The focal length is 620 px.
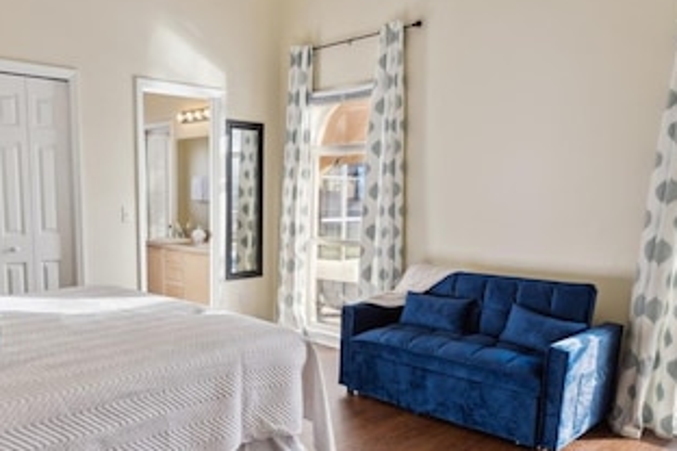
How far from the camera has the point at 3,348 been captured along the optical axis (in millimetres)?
1999

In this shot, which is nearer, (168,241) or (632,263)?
(632,263)

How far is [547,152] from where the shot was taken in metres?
4.14

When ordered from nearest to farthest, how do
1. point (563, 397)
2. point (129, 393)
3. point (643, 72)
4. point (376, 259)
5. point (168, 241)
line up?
1. point (129, 393)
2. point (563, 397)
3. point (643, 72)
4. point (376, 259)
5. point (168, 241)

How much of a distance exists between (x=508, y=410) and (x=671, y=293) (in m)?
1.05

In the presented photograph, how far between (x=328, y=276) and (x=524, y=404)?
8.49 feet

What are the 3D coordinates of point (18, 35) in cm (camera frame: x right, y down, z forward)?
(-207, -122, 388)

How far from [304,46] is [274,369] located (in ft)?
12.1

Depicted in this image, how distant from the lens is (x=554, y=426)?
3.22 meters

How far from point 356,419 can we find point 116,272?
2.13m

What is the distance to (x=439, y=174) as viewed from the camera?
15.2ft

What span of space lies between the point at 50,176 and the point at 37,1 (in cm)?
113

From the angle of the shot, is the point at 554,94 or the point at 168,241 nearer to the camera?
the point at 554,94

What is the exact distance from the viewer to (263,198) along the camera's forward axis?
18.5ft

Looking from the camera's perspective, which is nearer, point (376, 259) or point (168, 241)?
point (376, 259)

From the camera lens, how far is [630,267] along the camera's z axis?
12.6ft

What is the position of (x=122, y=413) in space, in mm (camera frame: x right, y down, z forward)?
(-662, 576, 1781)

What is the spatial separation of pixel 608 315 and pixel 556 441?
1009 mm

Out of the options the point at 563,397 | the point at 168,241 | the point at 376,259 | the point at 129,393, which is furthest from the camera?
the point at 168,241

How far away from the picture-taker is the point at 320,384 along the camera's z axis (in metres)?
2.49

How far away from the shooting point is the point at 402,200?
188 inches

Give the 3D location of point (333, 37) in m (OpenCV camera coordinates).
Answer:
(-0.09, -1.48, 5.26)

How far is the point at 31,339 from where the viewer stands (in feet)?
7.02
